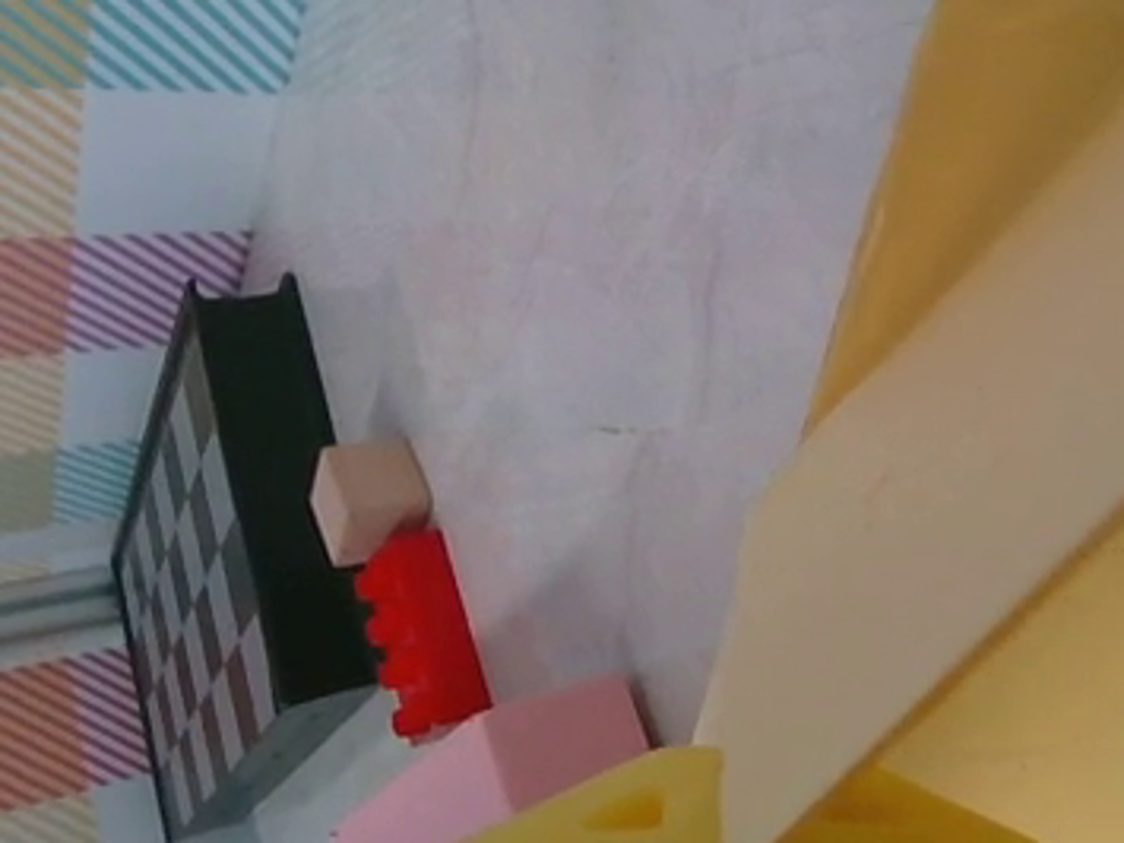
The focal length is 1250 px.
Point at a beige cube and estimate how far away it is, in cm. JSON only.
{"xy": [372, 492], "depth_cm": 41.7}
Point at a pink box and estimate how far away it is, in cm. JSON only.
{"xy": [514, 755], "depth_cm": 28.6}
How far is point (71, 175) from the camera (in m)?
0.510
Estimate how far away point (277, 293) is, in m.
0.527
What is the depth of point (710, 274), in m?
0.274
